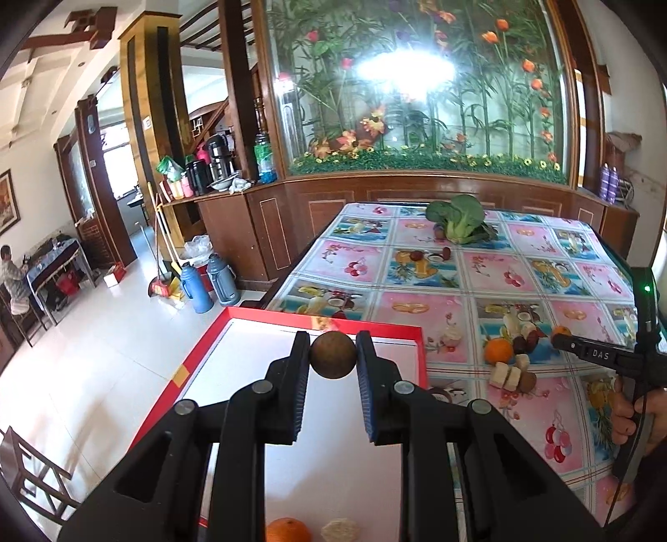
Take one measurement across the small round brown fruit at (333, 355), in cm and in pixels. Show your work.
Physical span ≈ 2.3 cm
Opposite edges: (333, 330), (333, 379)
Span in pixels = 379 - 330 = 49 px
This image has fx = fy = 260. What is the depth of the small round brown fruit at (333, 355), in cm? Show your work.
Distance from the camera = focal length × physical span / span in pixels = 260 × 2.3 / 49 = 12.2 cm
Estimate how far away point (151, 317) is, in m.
1.612
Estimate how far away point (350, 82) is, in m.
1.082
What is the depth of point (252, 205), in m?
1.421
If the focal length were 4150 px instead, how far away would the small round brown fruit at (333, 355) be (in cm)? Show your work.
Distance from the camera = focal length × physical span / span in pixels = 4150 × 2.3 / 49 = 194.8 cm
